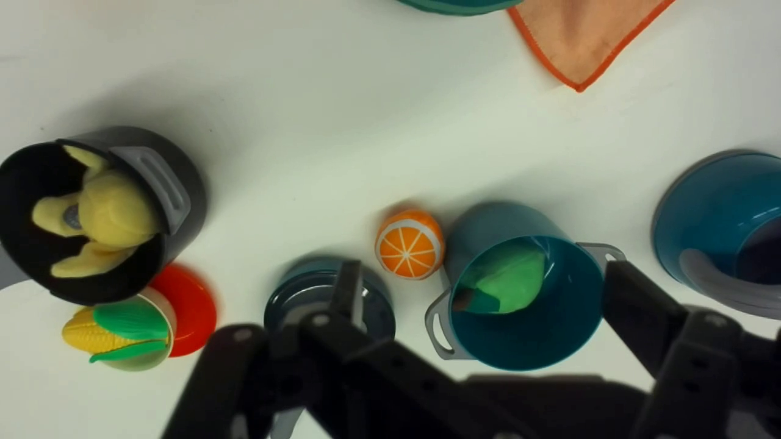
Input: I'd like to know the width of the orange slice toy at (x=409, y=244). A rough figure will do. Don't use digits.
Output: Fifty-four millimetres
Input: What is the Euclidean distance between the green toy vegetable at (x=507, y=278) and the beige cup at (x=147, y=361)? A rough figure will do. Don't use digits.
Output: Three hundred two millimetres
